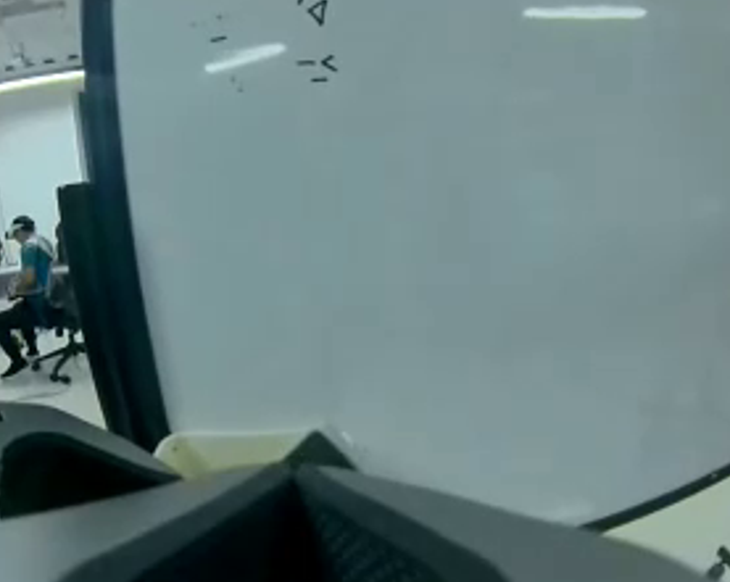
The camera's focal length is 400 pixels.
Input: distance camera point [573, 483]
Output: 29.2 cm, roughly.
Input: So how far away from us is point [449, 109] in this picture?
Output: I'd estimate 21.2 cm.
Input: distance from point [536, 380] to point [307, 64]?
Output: My estimate is 24.3 cm.
